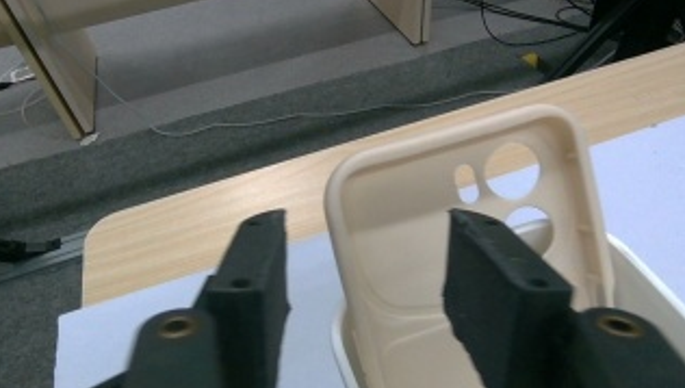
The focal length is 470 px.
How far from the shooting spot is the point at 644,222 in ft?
0.894

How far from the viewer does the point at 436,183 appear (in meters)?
0.147

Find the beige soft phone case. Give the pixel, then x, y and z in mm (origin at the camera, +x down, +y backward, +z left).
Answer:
[399,250], at (18, -147, -18)

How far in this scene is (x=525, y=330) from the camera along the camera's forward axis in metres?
0.073

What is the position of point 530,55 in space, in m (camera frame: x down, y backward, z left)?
(-0.463, -1.611, -0.626)

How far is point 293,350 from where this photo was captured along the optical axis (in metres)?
0.240

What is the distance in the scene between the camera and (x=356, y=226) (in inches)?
5.59

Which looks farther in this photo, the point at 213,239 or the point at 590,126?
the point at 590,126

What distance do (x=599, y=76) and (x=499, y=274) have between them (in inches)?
15.95

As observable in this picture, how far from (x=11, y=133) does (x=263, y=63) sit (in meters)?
0.893

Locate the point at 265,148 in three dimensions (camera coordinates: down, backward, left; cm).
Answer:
(-13.5, -140.9, 23.1)

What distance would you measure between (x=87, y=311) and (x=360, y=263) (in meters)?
0.195

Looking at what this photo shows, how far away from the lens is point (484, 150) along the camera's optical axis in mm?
148

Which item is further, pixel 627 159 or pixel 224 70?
pixel 224 70

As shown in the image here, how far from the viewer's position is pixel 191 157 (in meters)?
1.408

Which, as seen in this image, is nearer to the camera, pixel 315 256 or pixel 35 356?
pixel 315 256

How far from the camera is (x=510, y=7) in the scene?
1853 mm

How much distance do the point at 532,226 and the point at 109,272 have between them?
10.43 inches
